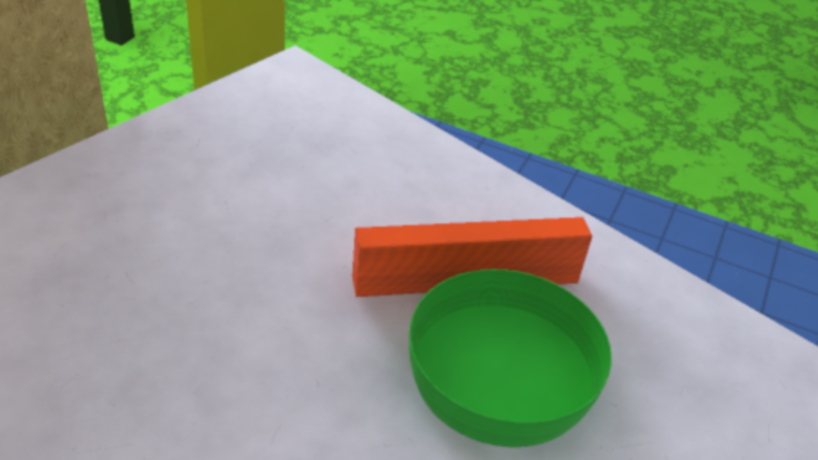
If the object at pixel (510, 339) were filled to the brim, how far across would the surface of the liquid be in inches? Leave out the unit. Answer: 4.6
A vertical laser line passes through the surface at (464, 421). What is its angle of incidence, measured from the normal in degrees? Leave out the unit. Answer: 81
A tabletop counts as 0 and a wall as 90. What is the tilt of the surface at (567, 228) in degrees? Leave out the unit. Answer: 1
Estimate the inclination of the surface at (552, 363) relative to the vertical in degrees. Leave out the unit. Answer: 90
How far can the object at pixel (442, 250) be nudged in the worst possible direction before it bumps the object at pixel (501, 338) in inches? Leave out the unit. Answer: 0.5
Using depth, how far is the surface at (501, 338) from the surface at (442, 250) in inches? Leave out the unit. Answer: 2.6
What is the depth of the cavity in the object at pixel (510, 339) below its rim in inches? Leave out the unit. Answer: 1.1
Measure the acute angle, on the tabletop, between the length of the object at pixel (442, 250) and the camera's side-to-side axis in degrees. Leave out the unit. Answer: 10
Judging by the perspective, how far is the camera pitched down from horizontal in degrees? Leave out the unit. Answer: 41
